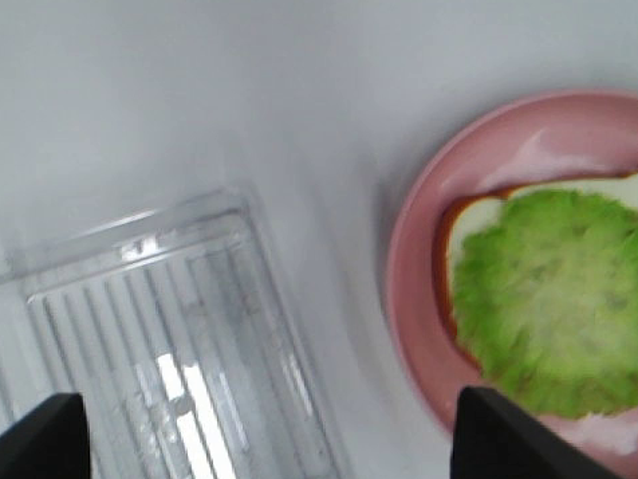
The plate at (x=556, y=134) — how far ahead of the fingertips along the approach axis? ~0.24 m
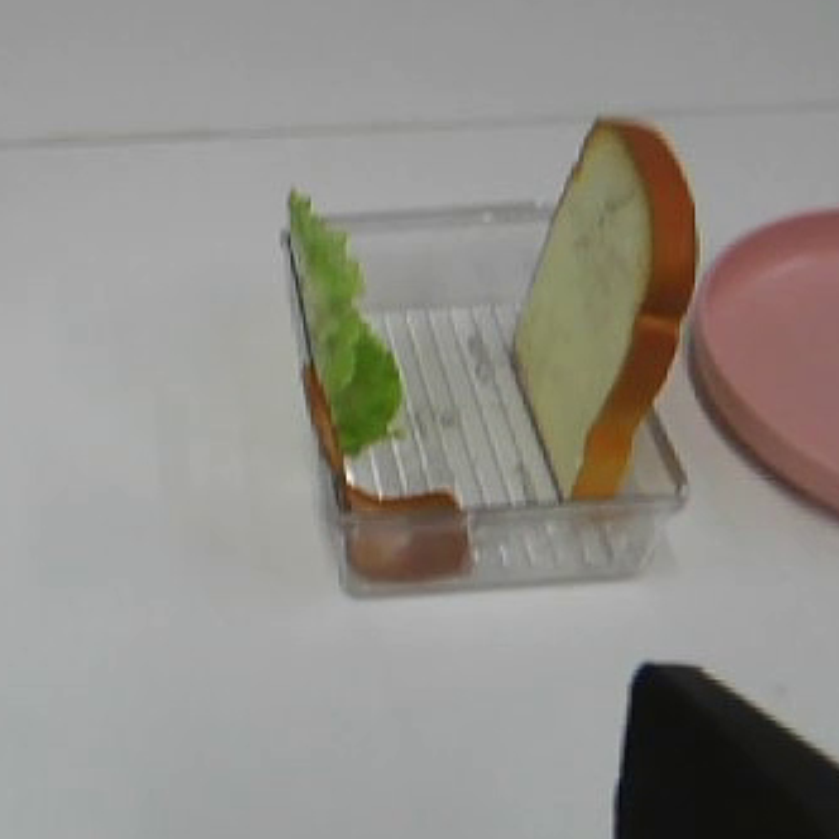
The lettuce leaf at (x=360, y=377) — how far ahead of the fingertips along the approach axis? ~0.40 m
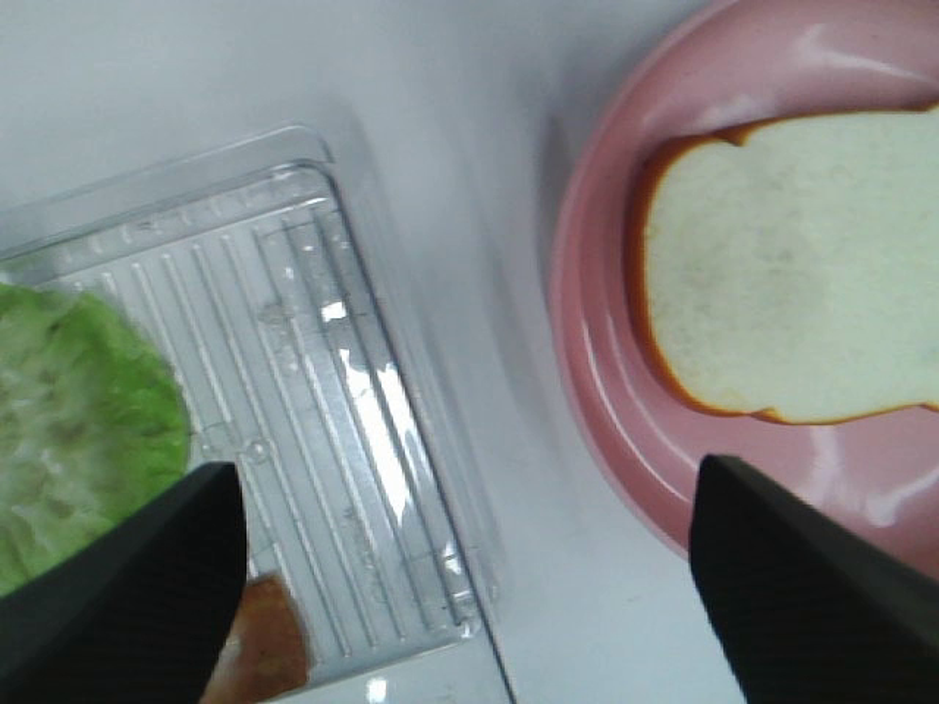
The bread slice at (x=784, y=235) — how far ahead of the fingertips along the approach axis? ~0.13 m
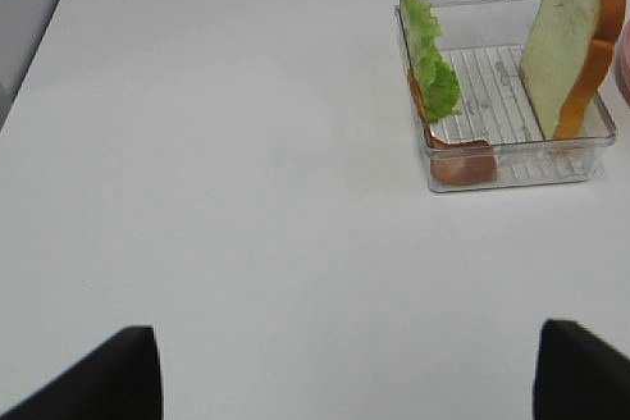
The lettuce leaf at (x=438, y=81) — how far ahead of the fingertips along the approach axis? ~0.38 m
